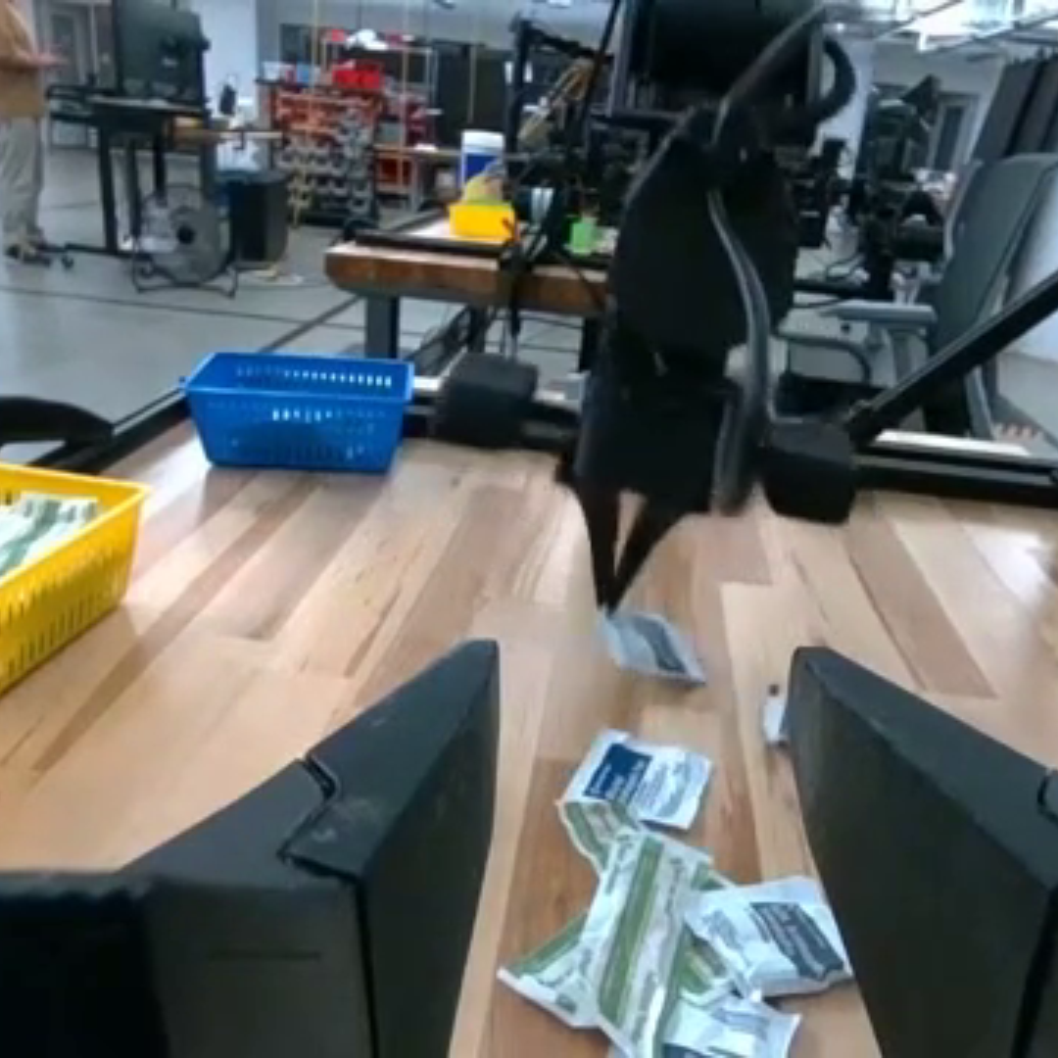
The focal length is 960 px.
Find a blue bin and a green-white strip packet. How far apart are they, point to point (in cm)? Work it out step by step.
Blue bin: pixel (304, 412), depth ≈ 65.9 cm
Green-white strip packet: pixel (630, 936), depth ≈ 30.4 cm
Difference in the image plane ≈ 29.6 cm
Depth difference = 65.9 - 30.4 = 35.5 cm
Total distance = √(difference in the image plane² + depth difference²) = √(29.6² + 35.5²) = 46.2 cm
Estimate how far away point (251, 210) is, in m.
3.990
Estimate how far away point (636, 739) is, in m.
0.414
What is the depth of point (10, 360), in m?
3.317
